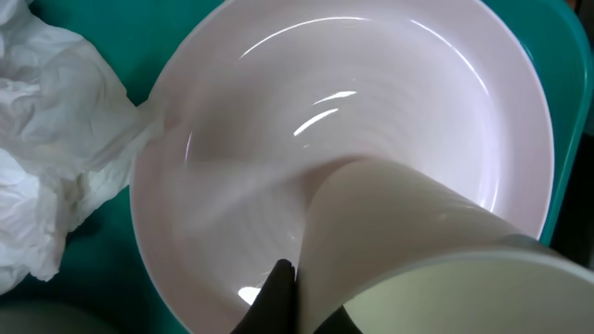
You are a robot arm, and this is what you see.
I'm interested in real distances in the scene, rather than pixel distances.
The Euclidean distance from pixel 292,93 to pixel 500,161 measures 0.110 m.
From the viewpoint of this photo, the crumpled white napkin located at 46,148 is 0.097 m away.
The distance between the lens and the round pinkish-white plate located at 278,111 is 0.134 m.
